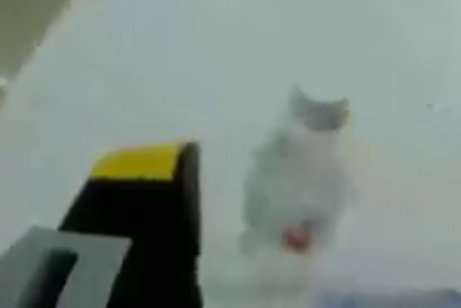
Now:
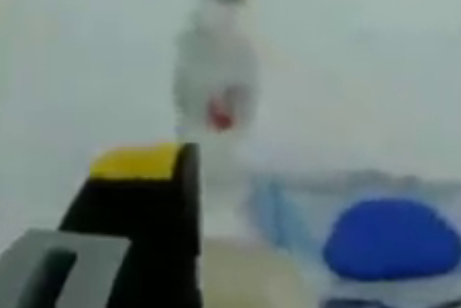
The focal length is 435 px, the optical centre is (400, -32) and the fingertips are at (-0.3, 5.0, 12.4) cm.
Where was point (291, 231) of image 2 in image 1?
out of view
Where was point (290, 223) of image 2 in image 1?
out of view
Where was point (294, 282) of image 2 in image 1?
out of view
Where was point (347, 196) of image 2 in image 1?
out of view
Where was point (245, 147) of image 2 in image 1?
[321, 264]
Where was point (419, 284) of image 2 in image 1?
out of view
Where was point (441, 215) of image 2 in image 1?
out of view
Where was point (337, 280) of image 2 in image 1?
out of view
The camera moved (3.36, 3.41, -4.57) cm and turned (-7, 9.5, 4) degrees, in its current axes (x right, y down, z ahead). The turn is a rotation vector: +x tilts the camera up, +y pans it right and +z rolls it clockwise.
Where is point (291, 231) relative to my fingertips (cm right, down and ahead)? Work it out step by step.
Match in image 1: out of view, so can't triangulate
Depth ≈ 25.5 cm
Right of the camera ≈ -7.6 cm
Down from the camera ≈ 18.3 cm
Offset = (right, down, depth) − fingertips = (-7.6, 18.3, 25.5) − (-0.3, 5.0, 12.4) = (-7.3, 13.3, 13.1) cm
Between the fingers? no
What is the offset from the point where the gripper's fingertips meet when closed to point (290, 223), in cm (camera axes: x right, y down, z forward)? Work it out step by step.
Match in image 1: out of view, so can't triangulate
Depth ≈ 26.1 cm
Right of the camera ≈ -7.7 cm
Down from the camera ≈ 18.0 cm
Offset = (right, down, depth) − fingertips = (-7.7, 18.0, 26.1) − (-0.3, 5.0, 12.4) = (-7.4, 13.0, 13.7) cm
Between the fingers? no
